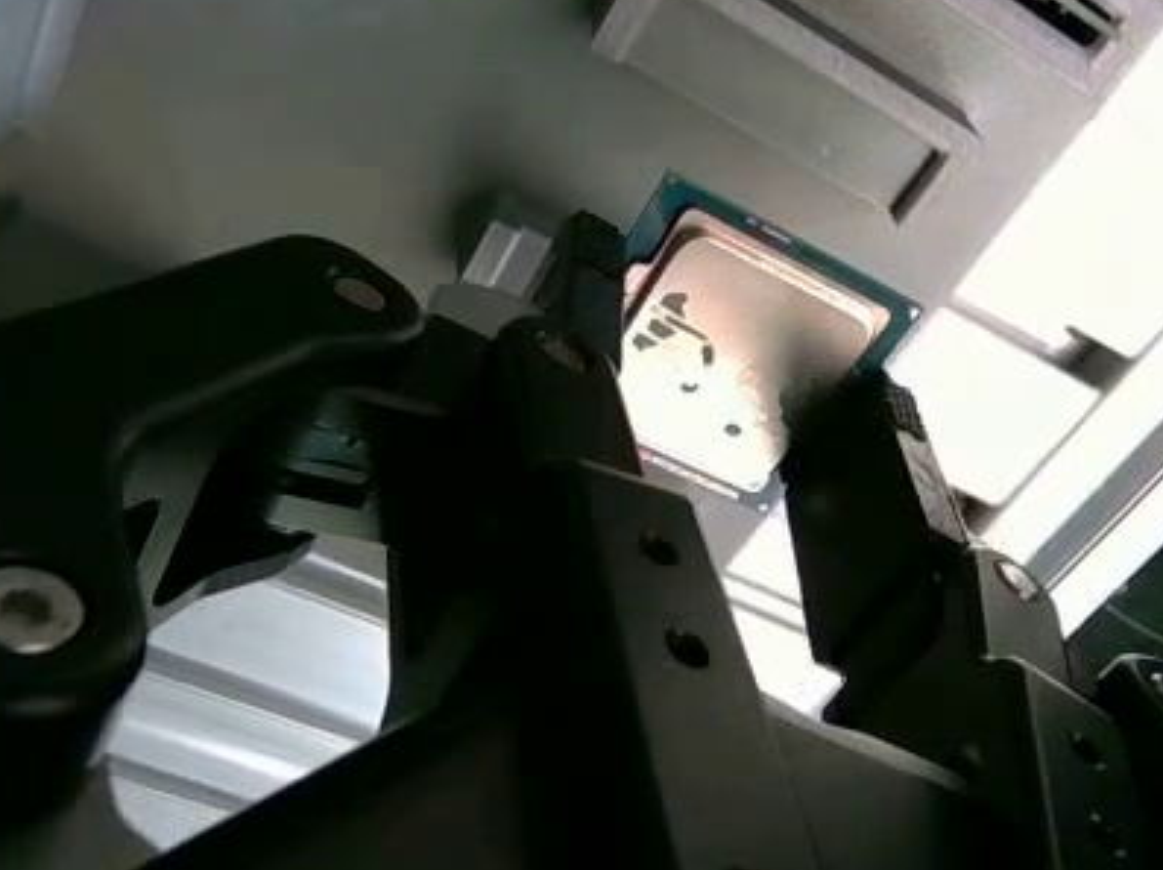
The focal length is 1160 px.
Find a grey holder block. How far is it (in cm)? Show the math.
Pixel: (692, 24)
Edges: (759, 139), (821, 26)
Size in the image = √((821 - 759)² + (139 - 26)²) = 129 px
Real size ≈ 1.8 cm
Distance from the camera = focal length × real size / size in the image = 1160 × 1.8 / 129 = 16.2 cm
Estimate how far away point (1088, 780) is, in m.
0.091
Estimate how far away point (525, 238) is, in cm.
18.1
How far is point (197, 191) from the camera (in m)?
0.186
